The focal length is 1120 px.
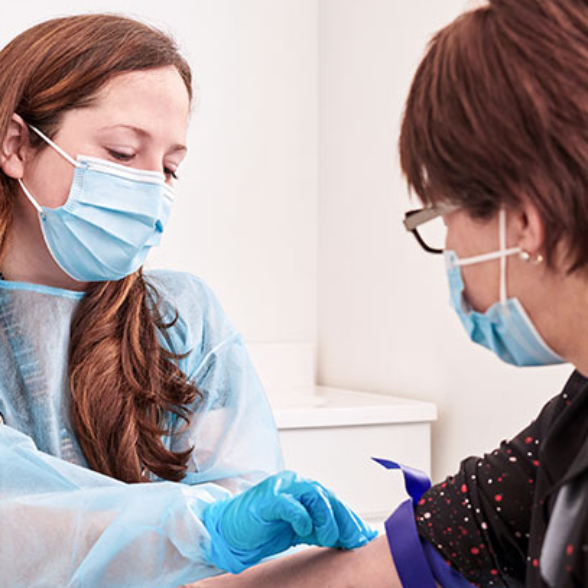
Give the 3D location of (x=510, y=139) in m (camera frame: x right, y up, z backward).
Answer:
(0.15, 0.11, -0.77)

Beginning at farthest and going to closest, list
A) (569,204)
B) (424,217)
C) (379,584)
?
(379,584), (424,217), (569,204)

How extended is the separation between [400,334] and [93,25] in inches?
51.4

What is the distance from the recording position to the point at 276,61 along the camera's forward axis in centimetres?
288

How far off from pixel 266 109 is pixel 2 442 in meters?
1.86

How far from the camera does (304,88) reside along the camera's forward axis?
2914 millimetres

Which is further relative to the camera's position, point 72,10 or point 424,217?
point 72,10

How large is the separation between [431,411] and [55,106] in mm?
1218

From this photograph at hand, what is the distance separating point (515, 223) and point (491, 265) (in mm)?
47

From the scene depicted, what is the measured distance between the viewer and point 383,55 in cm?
266

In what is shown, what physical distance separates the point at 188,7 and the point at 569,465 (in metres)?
2.12

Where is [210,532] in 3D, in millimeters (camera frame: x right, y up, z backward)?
(-79, -226, -1051)

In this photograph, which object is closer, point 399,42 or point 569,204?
point 569,204

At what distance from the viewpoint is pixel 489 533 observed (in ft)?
3.44

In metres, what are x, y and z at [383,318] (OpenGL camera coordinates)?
(0.21, -0.06, -2.66)

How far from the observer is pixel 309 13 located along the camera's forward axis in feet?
9.57

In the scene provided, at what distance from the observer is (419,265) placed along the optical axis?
2.51 m

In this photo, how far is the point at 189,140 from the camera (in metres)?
2.79

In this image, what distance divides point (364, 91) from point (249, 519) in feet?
6.09

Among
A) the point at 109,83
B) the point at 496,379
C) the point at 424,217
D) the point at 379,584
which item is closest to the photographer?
the point at 424,217

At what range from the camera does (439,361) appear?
95.8 inches

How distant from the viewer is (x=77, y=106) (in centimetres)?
144

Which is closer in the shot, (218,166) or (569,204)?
(569,204)
